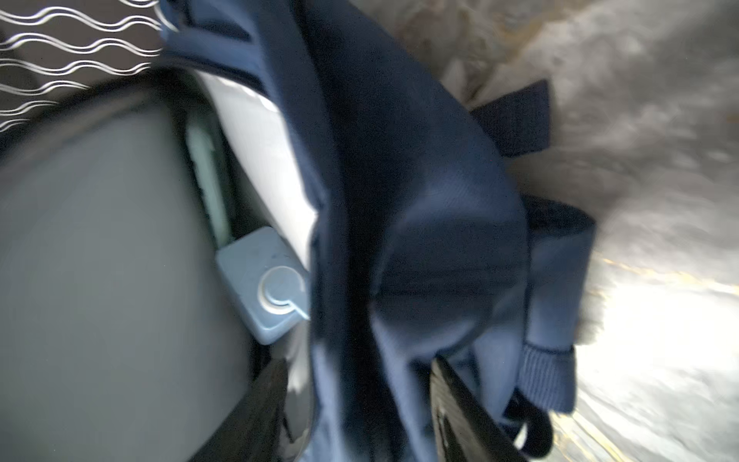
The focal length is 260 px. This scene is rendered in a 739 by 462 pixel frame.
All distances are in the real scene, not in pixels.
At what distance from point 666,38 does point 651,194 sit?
0.04 metres

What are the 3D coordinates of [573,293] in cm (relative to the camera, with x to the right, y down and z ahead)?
(8.1, 2.3, 9.7)

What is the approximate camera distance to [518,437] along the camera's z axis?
0.12 meters

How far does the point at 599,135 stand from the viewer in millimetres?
90

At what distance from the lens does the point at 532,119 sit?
10.0 cm

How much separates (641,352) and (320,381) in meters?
0.12

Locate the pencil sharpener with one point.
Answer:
[259, 280]

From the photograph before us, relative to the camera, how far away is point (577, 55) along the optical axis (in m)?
0.09

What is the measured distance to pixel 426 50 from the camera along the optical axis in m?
0.13

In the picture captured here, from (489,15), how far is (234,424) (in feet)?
0.51

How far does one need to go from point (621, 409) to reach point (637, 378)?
0.02 metres

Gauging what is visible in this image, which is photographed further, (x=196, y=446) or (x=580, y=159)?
(x=196, y=446)

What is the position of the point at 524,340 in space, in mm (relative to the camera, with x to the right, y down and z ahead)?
(67, 43, 105)

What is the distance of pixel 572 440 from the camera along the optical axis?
134 mm

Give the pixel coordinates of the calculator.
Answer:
(207, 179)

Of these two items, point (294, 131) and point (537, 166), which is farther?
point (537, 166)

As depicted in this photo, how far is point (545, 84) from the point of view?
3.73 inches

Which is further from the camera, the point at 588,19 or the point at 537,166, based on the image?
the point at 537,166

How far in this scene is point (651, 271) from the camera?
0.09 meters
